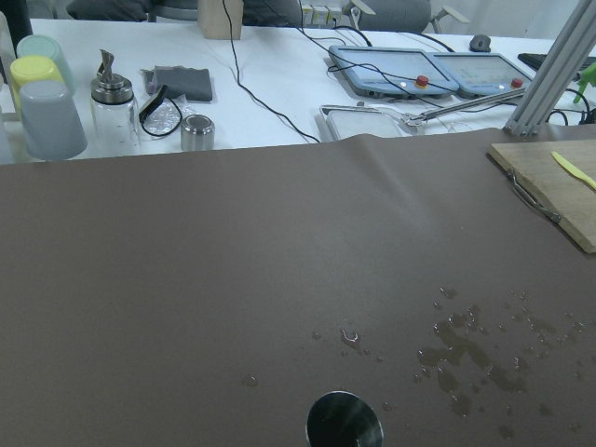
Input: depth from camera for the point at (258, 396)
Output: Estimated at 14.7 in.
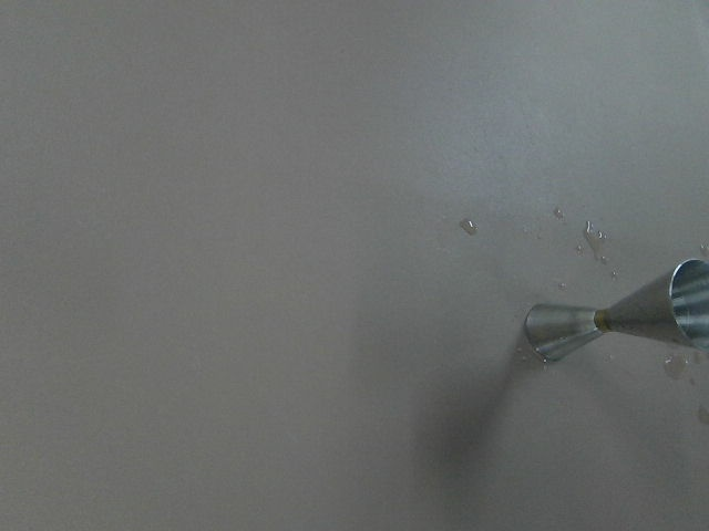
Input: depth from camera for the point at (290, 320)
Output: Estimated at 12.0 in.
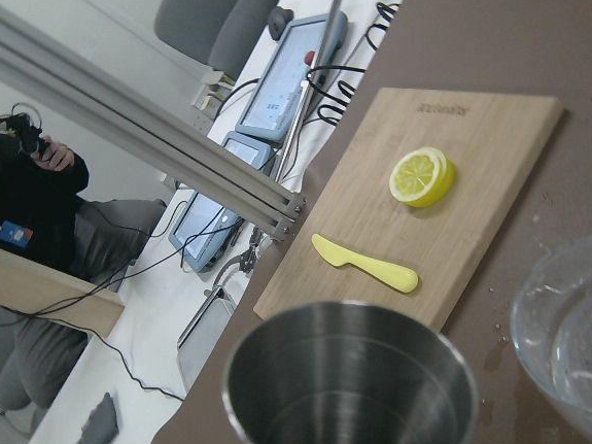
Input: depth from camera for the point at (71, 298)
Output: Estimated at 44.2 in.
